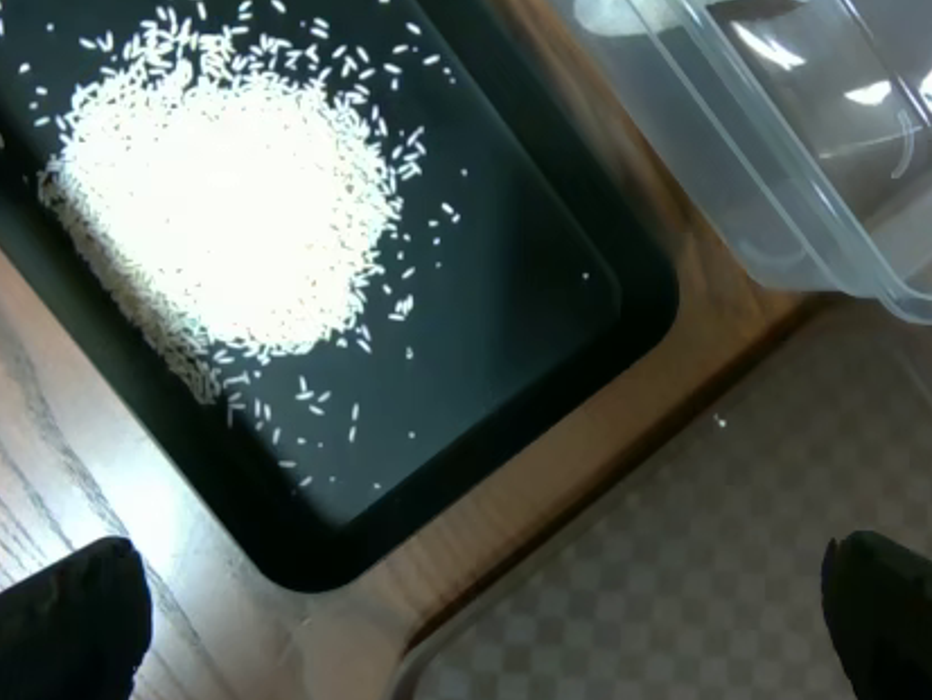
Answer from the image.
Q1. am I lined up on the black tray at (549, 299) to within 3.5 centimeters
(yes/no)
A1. No.

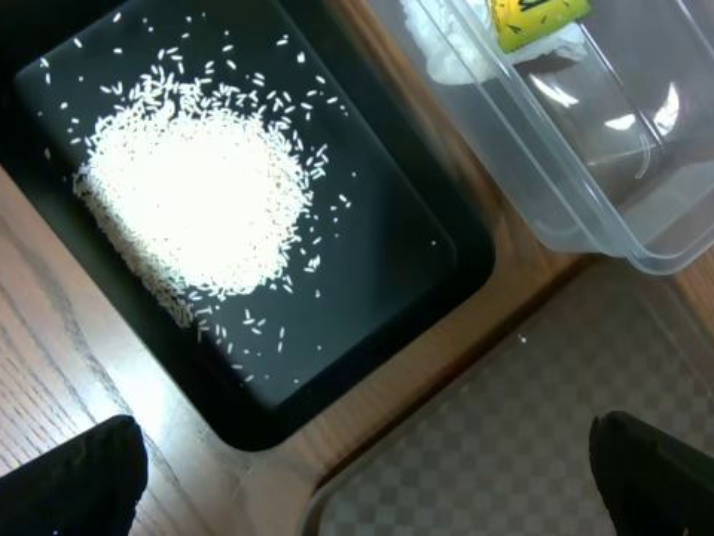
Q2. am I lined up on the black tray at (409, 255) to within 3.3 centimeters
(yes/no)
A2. No.

